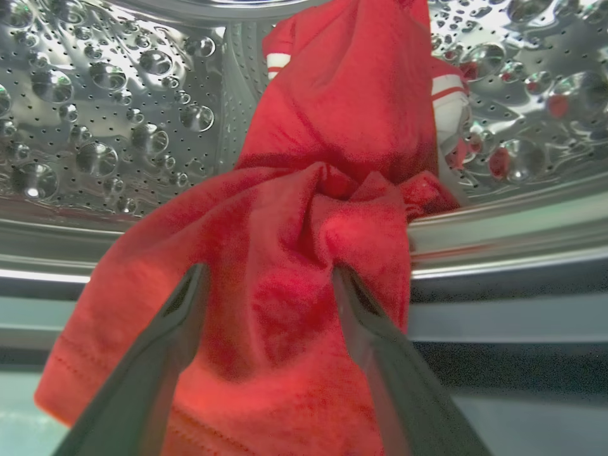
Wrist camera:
From where this photo was taken, how far away is point (462,52)? I need it in centimeters. Return JSON.
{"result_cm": 24}
Give the depth of point (555,49) relative to the camera. I need it in centimeters. Return JSON.
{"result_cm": 20}
Give the depth of point (457,44) relative to the camera. I need it in centimeters. Return JSON.
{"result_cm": 24}
Say the depth of point (532,141). I need it in centimeters. Return JSON.
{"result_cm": 21}
what depth is point (489,72) at
I need it in centimeters. Return JSON.
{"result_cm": 23}
Point (489,72) and point (457,44): distance? I need it in centimeters. Return JSON.
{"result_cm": 3}
